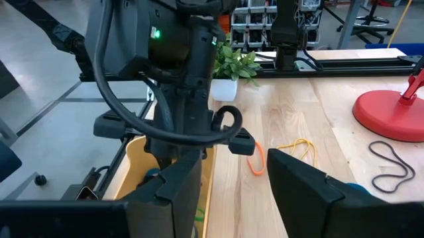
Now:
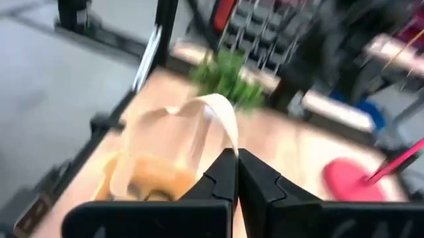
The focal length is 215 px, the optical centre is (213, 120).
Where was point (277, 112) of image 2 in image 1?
[288, 77]
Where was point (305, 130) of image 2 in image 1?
[322, 82]
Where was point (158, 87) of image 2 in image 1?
hidden
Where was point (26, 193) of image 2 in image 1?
[76, 186]
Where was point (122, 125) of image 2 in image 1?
hidden
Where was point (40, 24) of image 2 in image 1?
[82, 97]
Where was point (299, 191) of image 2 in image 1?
on the gripper
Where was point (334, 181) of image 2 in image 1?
[365, 113]
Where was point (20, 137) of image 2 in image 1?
hidden
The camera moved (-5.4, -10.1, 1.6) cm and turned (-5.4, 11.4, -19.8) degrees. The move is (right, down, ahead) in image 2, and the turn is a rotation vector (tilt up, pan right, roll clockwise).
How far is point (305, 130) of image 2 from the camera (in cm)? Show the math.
Match in image 1: (322, 82)
Lens distortion: small
Without the rotation = (322, 82) rotated by (5.4, -11.4, 19.8) degrees = (283, 95)
Parallax in y = 95 − 130 = -35 px
Pixels from centre = 95 − 120 = -25 px
Depth = (focal length × move down − pixels from centre × move ahead) ÷ parallax = (215 × (-10.1) − (-25) × 1.6) ÷ (-35) = (-2171.5 − (-40)) ÷ (-35) = -2131.5 ÷ (-35) = 60.9 cm
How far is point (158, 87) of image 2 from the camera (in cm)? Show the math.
Match in image 1: hidden, so can't triangulate
Depth ≈ 52.9 cm
